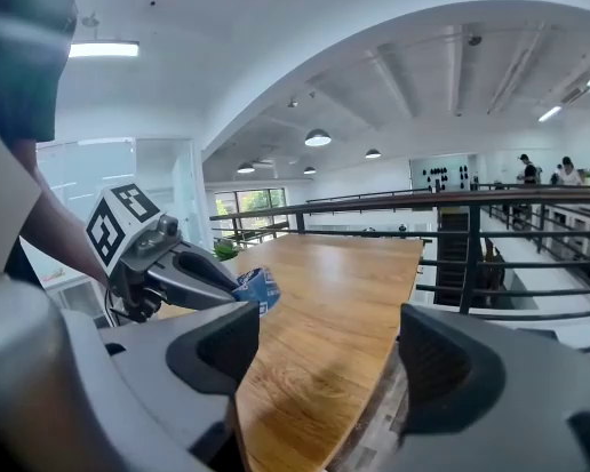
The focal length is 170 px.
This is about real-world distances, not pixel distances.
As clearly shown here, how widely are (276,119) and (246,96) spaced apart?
3071 mm

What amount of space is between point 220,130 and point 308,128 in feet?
12.68

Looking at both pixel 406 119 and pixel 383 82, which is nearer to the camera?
pixel 383 82

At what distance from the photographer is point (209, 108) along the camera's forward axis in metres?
2.39

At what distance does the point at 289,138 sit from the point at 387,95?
11.446 feet

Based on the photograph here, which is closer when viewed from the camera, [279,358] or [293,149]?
[279,358]

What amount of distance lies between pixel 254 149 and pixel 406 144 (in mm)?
5513

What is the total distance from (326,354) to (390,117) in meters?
6.49

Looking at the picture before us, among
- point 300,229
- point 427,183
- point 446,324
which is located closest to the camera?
point 446,324

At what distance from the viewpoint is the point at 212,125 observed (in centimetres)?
233.4

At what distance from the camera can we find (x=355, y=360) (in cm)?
26.7

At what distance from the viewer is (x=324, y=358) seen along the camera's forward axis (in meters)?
0.29

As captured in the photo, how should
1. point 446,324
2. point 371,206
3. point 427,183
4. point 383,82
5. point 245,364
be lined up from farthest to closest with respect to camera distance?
point 427,183, point 383,82, point 371,206, point 245,364, point 446,324

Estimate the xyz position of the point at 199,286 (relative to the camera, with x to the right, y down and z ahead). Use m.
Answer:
(-0.104, 0.055, 0.179)

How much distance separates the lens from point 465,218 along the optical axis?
3.79m

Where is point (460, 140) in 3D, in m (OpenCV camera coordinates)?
(5.254, -3.092, 3.527)

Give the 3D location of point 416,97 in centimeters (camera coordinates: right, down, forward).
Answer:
(322.2, -382.6, 314.1)

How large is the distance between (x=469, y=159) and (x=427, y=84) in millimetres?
3763

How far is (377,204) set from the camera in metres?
0.96

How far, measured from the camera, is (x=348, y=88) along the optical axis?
312.3cm

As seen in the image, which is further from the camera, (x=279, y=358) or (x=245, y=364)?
(x=279, y=358)

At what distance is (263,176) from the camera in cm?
617.9

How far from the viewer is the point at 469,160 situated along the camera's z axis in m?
4.05
